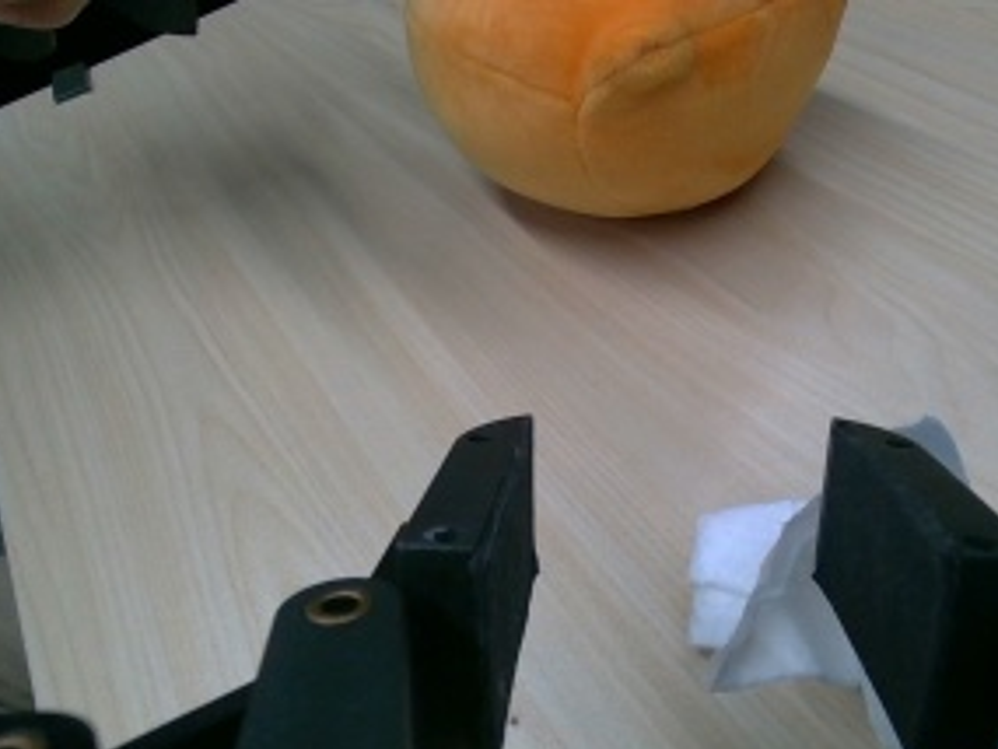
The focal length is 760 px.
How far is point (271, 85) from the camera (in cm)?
41.0
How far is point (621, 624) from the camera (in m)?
0.184
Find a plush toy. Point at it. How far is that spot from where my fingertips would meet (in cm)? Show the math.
Where the fingertips would meet: pixel (665, 464), depth ≈ 11.2 cm
Plush toy: pixel (618, 103), depth ≈ 21.2 cm
Ahead = object depth - fingertip depth = 21.2 - 11.2 = 10.0 cm
Right of the fingertips ≈ -0.5 cm
Down from the fingertips ≈ -9.5 cm
Distance = √(ahead² + right² + down²) = √(10.0² + (-0.5)² + (-9.5)²) = 13.8 cm
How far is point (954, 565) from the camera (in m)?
0.069
